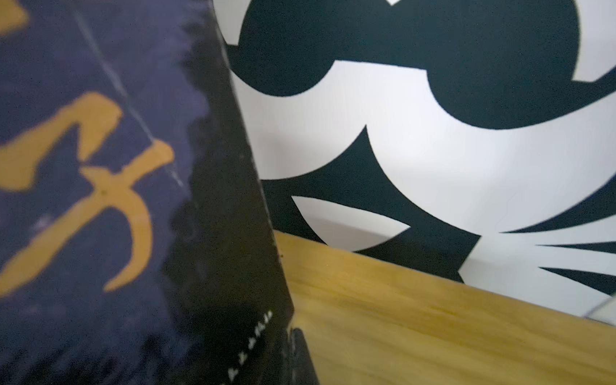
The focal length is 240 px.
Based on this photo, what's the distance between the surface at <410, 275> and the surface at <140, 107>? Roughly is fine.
about 6 inches
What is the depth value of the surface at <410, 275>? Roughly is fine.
about 5 inches
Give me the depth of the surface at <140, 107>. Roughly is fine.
about 2 inches
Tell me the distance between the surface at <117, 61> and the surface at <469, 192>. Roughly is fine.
about 9 inches
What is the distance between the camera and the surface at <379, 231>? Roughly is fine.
about 10 inches
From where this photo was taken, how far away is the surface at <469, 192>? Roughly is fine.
about 8 inches
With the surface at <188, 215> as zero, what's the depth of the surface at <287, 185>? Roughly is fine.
about 7 inches
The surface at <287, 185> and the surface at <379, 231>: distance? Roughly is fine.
about 4 inches
